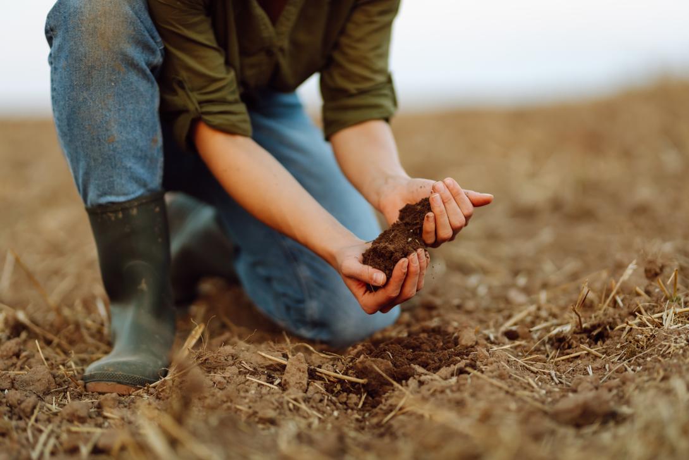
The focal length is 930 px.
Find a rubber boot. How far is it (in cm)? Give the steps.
Location: (134, 293)
Opposite edges: (131, 391), (136, 199)
Size in pixels = sqrt((136 - 131)^2 + (391 - 199)^2) = 192 px
True size: about 29.5 cm
Distance = focal length * true size / size in pixels = 930 * 29.5 / 192 = 142.9 cm
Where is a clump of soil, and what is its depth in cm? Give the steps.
Location: (399, 238)
Opposite edges: (374, 267), (429, 201)
Size in pixels = sqrt((429 - 374)^2 + (267 - 201)^2) = 86 px
True size: about 12.1 cm
Distance = focal length * true size / size in pixels = 930 * 12.1 / 86 = 130.8 cm
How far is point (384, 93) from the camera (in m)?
1.600
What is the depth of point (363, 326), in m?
1.587
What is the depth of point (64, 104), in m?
1.364
